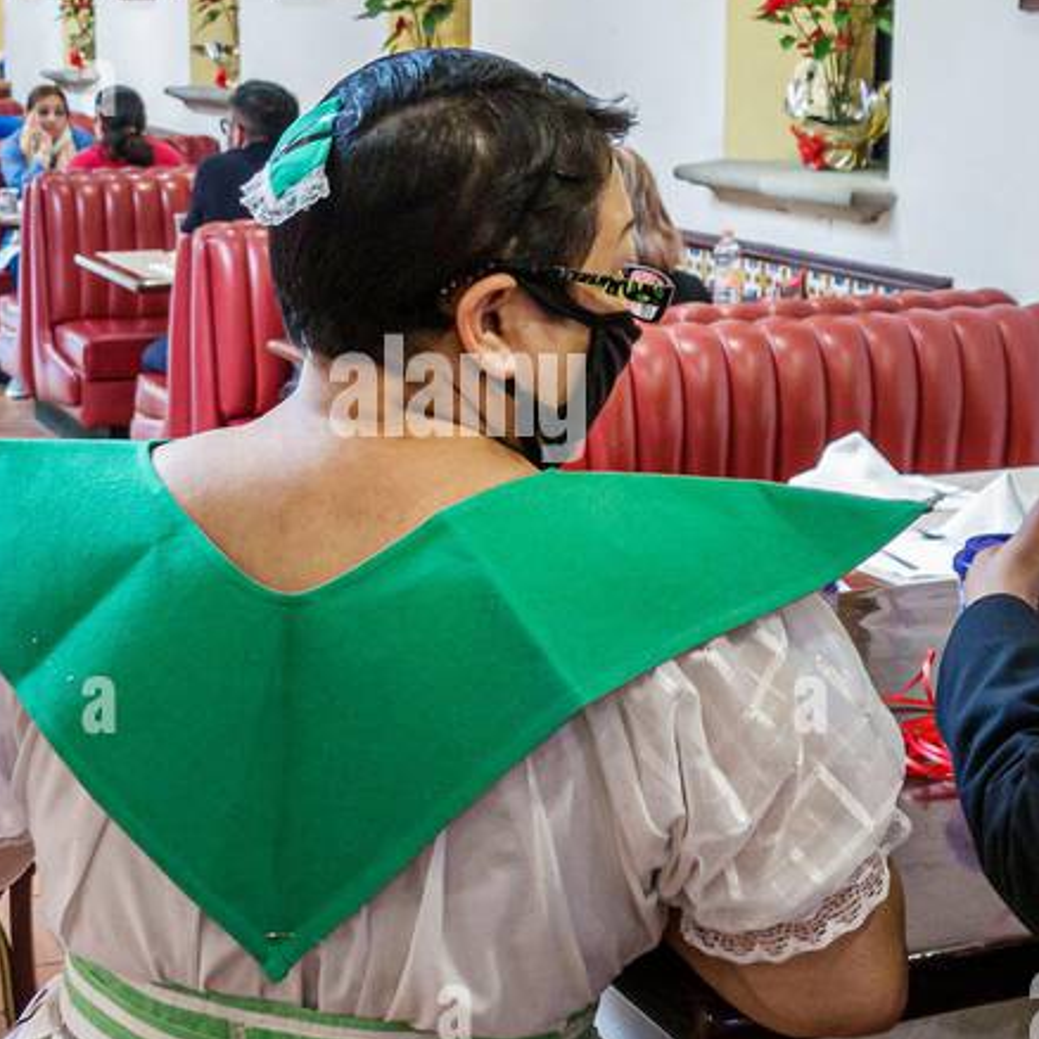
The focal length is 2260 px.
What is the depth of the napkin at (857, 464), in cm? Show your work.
Edges: (797, 474), (940, 498)
True size ≈ 23.4 cm
Size in pixels = √((940 − 797)² + (498 − 474)²) = 145 px
Depth = focal length × true size / size in pixels = 2260 × 23.4 / 145 = 364.7 cm
